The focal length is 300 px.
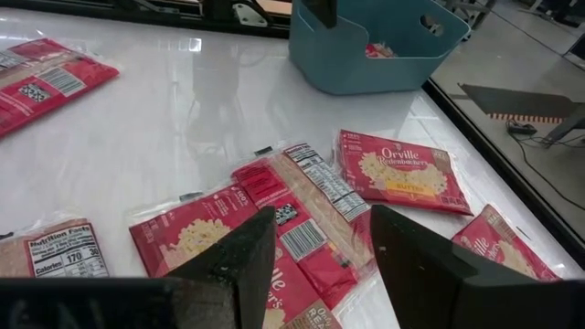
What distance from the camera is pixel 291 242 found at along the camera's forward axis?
263 mm

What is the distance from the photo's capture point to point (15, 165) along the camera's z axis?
257mm

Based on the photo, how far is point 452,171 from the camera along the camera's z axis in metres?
0.387

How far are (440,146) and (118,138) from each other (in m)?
0.422

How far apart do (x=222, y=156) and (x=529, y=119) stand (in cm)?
302.5

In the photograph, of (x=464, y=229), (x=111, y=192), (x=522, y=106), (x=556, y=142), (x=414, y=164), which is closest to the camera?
(x=111, y=192)

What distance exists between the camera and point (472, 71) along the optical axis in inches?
114.21

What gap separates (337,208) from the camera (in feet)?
0.974

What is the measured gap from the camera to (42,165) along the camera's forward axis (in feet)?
0.862

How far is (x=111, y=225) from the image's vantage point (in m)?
0.243

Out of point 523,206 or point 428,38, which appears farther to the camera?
point 428,38

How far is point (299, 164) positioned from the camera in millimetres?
324

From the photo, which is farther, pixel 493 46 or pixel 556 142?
pixel 493 46

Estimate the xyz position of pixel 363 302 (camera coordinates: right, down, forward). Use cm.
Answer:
(5.9, 11.6, 25.3)

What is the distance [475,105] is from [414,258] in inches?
111.18

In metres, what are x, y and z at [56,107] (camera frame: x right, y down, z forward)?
(-0.246, -0.061, 0.303)

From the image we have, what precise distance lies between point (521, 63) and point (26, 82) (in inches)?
173.76

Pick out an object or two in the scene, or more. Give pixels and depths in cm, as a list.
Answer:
- picture-side bag (401, 174): 35.6 cm
- central bags (319, 247): 26.6 cm
